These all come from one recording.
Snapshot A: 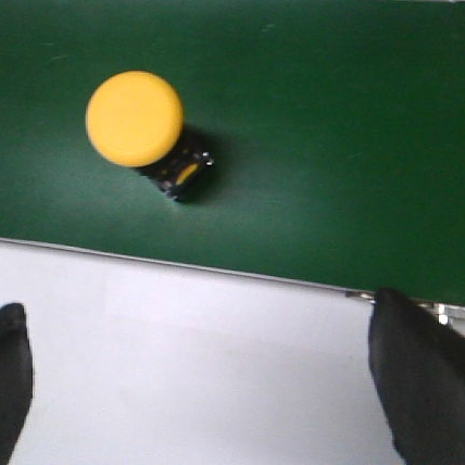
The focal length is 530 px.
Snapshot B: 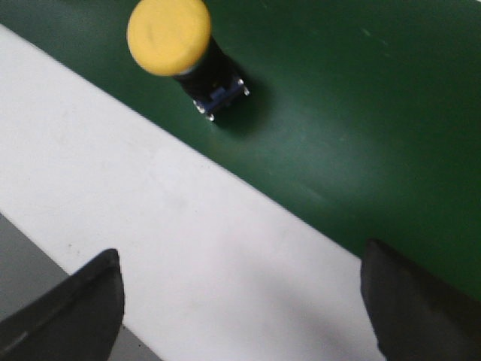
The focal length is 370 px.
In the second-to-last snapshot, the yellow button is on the left.
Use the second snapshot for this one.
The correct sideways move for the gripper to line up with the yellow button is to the left.
